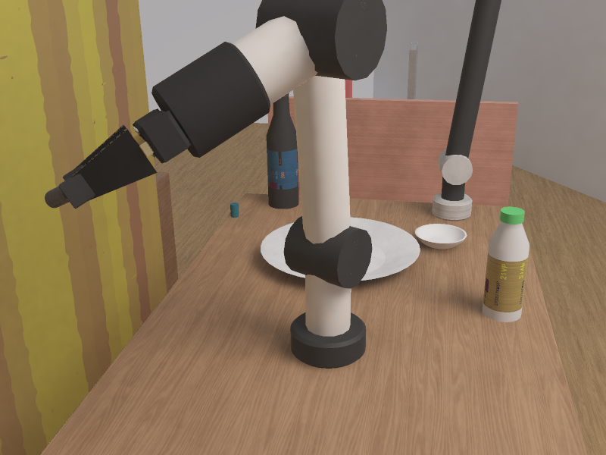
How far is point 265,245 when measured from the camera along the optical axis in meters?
1.13

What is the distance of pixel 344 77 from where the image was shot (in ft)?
1.78

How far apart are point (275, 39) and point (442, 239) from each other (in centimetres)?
73.1

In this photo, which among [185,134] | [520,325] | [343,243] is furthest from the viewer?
[520,325]

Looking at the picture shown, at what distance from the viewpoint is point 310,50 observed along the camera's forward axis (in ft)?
1.74

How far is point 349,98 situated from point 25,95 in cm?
79.6

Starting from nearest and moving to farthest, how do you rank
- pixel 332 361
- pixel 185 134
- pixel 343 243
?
pixel 185 134, pixel 343 243, pixel 332 361

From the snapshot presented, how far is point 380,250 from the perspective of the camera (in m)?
1.15

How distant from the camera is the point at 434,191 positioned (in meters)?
1.63

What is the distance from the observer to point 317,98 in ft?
2.36

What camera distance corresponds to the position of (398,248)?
44.79 inches

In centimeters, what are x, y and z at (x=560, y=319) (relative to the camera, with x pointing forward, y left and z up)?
(275.6, -102.2, -36.5)

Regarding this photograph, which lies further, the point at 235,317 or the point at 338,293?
the point at 235,317

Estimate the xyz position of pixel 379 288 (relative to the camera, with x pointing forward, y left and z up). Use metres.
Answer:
(1.033, -0.114, -0.091)

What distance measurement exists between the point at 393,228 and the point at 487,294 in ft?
0.93

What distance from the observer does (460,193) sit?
1.27 meters

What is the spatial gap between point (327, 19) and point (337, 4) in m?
0.01

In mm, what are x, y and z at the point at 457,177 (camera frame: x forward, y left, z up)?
(1247, -277, 90)

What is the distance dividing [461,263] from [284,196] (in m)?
0.39

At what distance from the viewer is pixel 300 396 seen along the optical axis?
2.588 feet

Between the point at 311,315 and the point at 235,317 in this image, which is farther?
the point at 235,317

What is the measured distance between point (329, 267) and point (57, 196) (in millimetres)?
346
